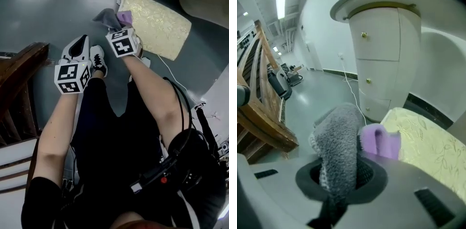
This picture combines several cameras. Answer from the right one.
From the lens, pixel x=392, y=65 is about 27.4cm away.
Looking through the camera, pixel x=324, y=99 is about 100.1cm away.
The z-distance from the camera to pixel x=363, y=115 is 69.0cm.
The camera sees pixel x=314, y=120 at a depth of 75.5cm.
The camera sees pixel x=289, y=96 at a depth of 129.5cm.
